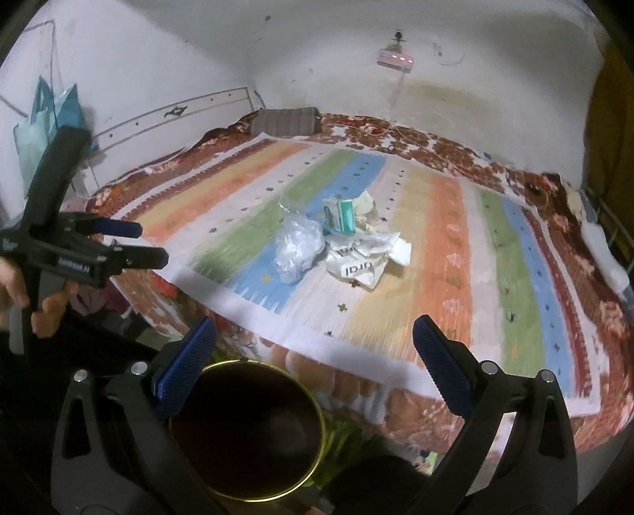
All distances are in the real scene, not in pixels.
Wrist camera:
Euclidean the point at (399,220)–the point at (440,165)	56.0 centimetres
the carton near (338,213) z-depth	44.6 centimetres
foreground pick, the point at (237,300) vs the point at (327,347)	The point at (327,347)
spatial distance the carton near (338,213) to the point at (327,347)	23.8 centimetres
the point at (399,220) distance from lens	59.3 centimetres
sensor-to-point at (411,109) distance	106.2 centimetres
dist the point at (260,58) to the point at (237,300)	161.5 centimetres
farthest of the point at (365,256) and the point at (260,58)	The point at (260,58)
